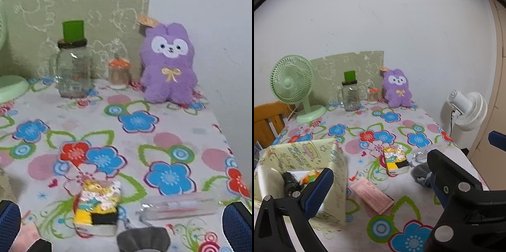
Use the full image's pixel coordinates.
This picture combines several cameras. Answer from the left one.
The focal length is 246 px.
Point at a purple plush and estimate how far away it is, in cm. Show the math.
Pixel: (169, 60)
Opposite edges: (142, 65), (193, 64)
Span in pixels = √((193 − 142)² + (65 − 64)²) = 51 px
Real span ≈ 12.5 cm
Depth = focal length × real span ÷ span in pixels = 246 × 12.5 ÷ 51 = 60.3 cm
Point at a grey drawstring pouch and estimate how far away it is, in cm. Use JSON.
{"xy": [143, 251], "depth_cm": 22.6}
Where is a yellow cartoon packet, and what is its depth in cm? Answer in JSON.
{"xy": [99, 203], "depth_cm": 29.8}
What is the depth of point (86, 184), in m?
0.326
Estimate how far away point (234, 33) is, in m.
0.610
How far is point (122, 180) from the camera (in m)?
0.364
